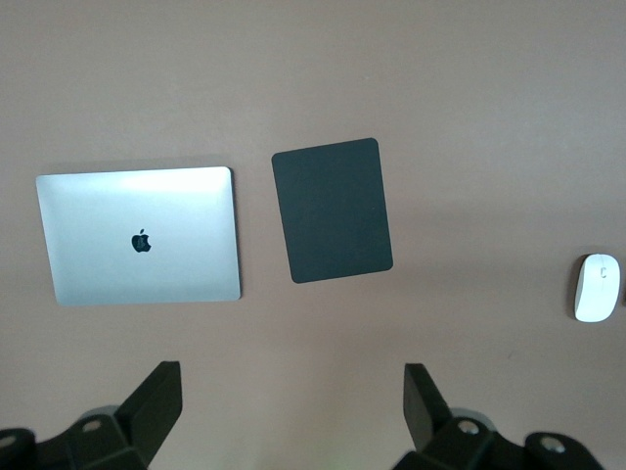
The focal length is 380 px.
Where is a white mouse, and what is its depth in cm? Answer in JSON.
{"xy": [599, 279], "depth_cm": 58.7}
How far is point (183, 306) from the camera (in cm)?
62.3
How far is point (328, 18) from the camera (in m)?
0.55
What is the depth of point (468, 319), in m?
0.62
